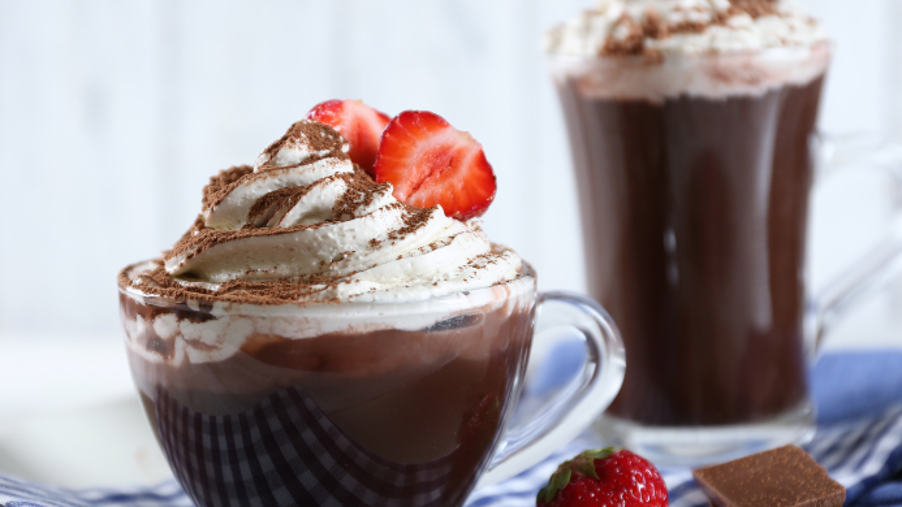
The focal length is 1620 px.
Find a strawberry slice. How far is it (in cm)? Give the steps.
Pixel: (435, 165)
Endpoints: (382, 133), (492, 200)
Size in the image = √((492 - 382)² + (200 - 133)²) = 129 px
Actual size ≈ 3.0 cm
Depth = focal length · actual size / size in the image = 1620 · 3.0 / 129 = 37.7 cm
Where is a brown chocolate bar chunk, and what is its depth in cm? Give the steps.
Pixel: (771, 489)
Endpoints: (697, 482), (844, 492)
Size in the image = √((844 - 697)² + (492 - 482)²) = 147 px
Actual size ≈ 3.5 cm
Depth = focal length · actual size / size in the image = 1620 · 3.5 / 147 = 38.6 cm
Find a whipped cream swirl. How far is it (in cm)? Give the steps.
Pixel: (327, 233)
Endpoints: (197, 220), (517, 256)
Size in the image = √((517 - 197)² + (256 - 220)²) = 322 px
Actual size ≈ 7.1 cm
Depth = focal length · actual size / size in the image = 1620 · 7.1 / 322 = 35.7 cm
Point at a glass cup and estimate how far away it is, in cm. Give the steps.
Pixel: (357, 404)
Endpoints: (150, 416), (615, 393)
Size in the image = √((615 - 150)² + (416 - 393)²) = 466 px
Actual size ≈ 10.3 cm
Depth = focal length · actual size / size in the image = 1620 · 10.3 / 466 = 35.8 cm
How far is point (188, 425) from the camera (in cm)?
36.6
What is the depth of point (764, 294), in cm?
46.7
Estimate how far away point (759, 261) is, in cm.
46.3
